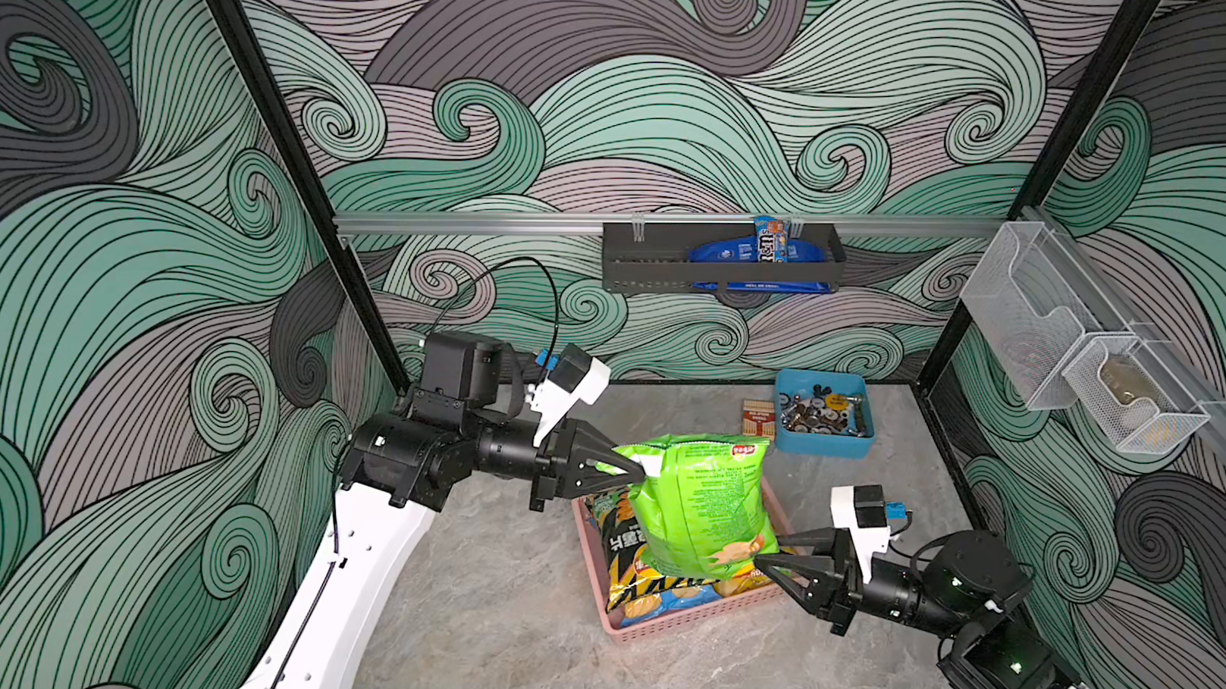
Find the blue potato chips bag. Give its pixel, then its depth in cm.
(675, 602), 86.6 cm
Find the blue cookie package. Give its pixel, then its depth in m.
(732, 250), 0.947 m
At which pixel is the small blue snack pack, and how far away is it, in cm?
(771, 234), 92.6 cm
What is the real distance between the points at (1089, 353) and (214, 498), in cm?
116.2
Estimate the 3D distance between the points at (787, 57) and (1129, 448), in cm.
68.7
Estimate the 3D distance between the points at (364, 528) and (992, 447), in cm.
108.9
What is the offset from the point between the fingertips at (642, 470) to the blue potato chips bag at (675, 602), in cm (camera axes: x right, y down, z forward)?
5.4, 23.3, 32.7
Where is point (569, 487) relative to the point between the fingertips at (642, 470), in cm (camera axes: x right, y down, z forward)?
-7.0, 1.6, -1.2
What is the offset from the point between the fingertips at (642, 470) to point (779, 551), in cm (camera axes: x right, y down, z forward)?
14.3, 8.8, 3.8
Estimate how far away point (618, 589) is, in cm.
80.5
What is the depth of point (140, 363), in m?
0.622
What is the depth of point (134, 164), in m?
0.616
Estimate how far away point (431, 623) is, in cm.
89.1
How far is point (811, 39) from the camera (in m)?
0.779
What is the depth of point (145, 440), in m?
0.628
